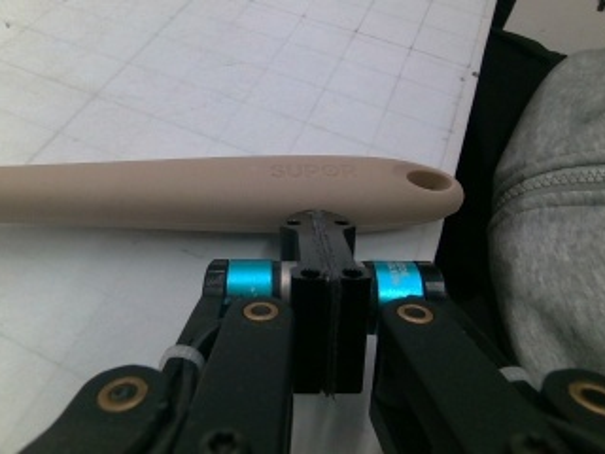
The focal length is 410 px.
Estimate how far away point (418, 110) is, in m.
0.15
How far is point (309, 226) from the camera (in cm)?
9.1
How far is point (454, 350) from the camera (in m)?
0.06
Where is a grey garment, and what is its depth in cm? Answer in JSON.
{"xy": [592, 235], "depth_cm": 17.4}
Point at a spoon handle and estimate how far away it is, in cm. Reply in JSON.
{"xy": [186, 193], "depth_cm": 9.5}
